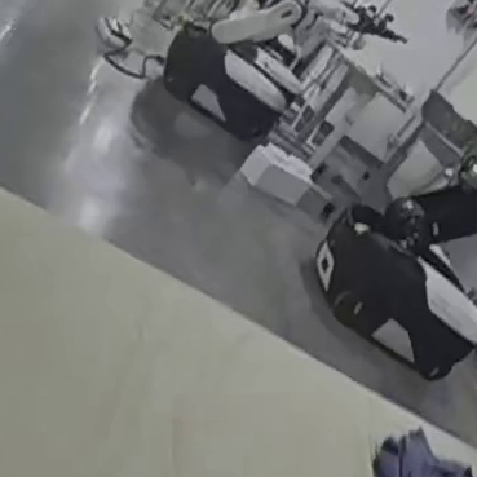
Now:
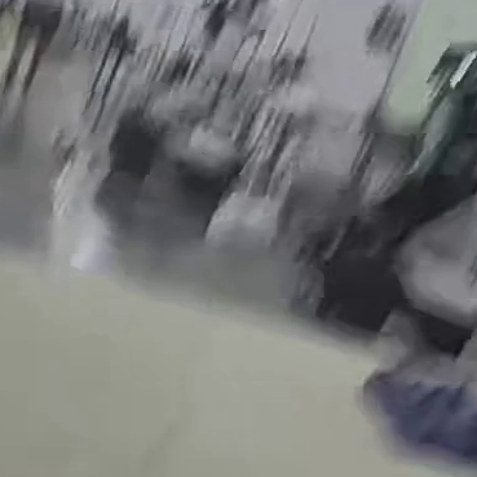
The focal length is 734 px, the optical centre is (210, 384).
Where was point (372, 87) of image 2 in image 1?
[441, 65]
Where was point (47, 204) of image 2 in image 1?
[83, 92]
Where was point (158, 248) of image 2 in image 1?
[190, 174]
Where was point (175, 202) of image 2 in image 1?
[217, 123]
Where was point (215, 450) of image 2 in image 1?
out of view
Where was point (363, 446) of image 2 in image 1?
out of view
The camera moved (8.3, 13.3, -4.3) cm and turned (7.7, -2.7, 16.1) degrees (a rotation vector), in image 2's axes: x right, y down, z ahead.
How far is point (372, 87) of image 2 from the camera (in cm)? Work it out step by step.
Same point in image 1: (441, 65)
Lens distortion: too large to triangulate
Estimated depth ≈ 585.6 cm
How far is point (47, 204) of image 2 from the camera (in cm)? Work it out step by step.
Same point in image 1: (83, 92)
Lens distortion: too large to triangulate
Estimated depth ≈ 310.2 cm
